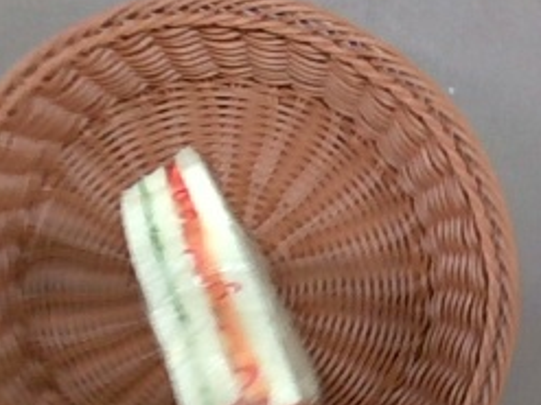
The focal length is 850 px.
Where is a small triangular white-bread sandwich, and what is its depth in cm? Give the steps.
Pixel: (213, 311)
Endpoints: (154, 331), (267, 279)
Apparent size = √((267 − 154)² + (331 − 279)²) = 124 px
Real size ≈ 5.5 cm
Depth = focal length × real size / apparent size = 850 × 5.5 / 124 = 37.7 cm
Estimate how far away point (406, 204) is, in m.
0.445
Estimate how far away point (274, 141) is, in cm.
43.6
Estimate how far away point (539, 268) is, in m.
0.462
